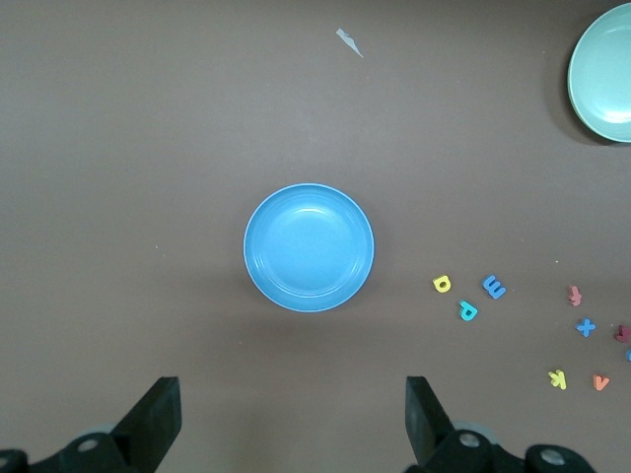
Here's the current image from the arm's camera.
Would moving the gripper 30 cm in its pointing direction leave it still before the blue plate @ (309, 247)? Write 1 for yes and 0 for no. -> 1
